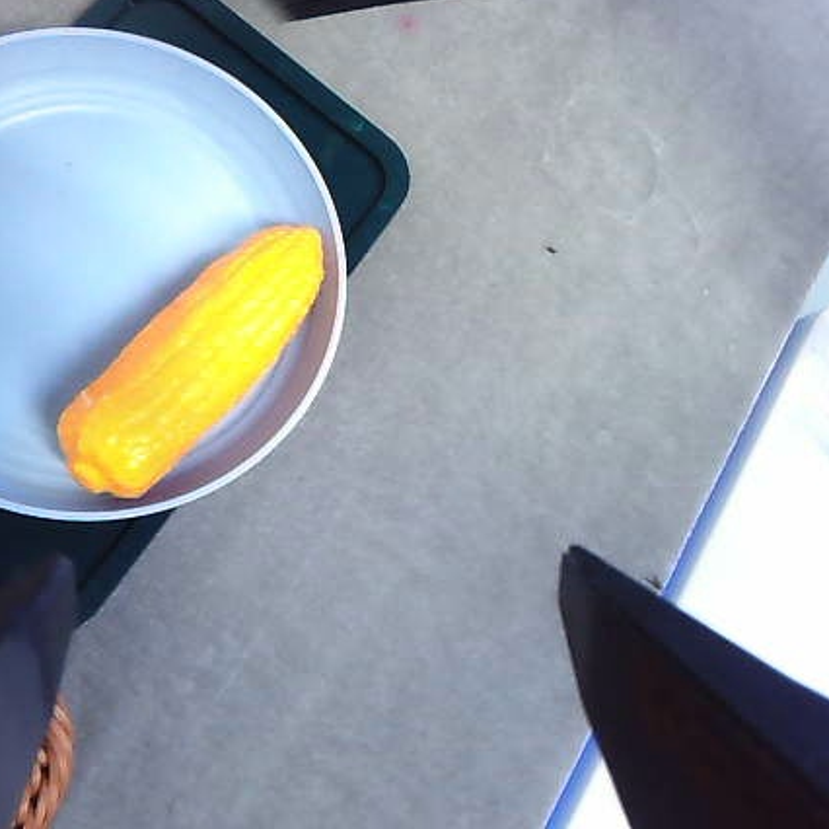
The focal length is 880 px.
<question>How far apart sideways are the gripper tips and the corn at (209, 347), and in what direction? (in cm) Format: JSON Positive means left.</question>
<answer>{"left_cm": 4}</answer>
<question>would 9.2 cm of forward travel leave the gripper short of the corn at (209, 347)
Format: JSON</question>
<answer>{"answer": true}</answer>
